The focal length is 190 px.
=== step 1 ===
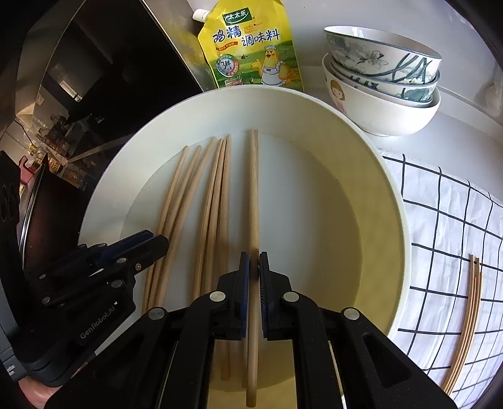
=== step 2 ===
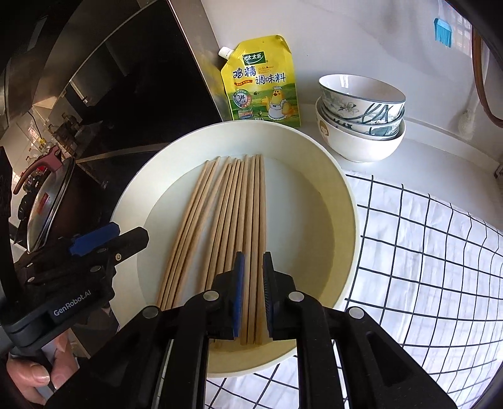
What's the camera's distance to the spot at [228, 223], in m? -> Approximately 0.230 m.
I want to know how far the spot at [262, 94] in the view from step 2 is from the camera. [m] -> Approximately 0.287 m.
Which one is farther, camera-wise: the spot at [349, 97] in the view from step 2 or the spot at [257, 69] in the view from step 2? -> The spot at [257, 69] in the view from step 2.
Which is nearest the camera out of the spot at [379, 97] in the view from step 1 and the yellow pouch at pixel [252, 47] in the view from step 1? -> The spot at [379, 97] in the view from step 1.
